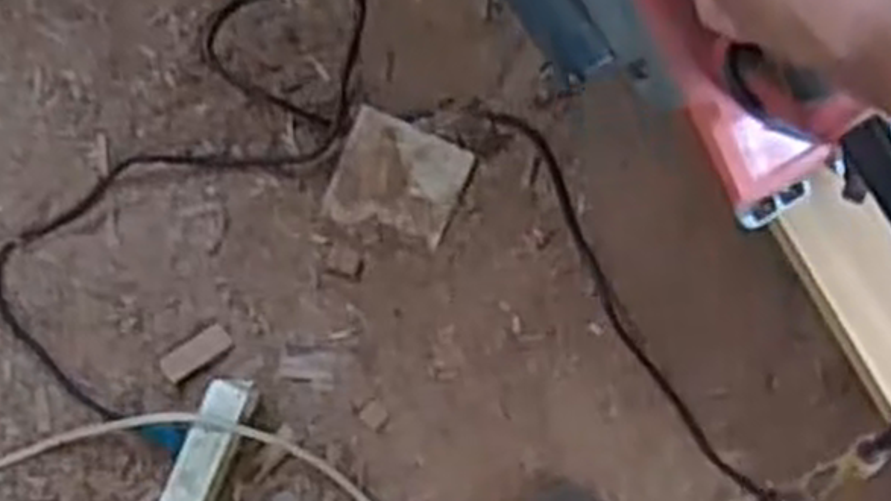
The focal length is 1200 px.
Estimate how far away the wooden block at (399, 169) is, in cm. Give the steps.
Edge pixels: (338, 157), (457, 208)
True span ≈ 12.7 cm
Span in pixels = √((457 − 338)² + (208 − 157)²) = 129 px
Distance from the camera = focal length × true span ÷ span in pixels = 1200 × 12.7 ÷ 129 = 118.1 cm
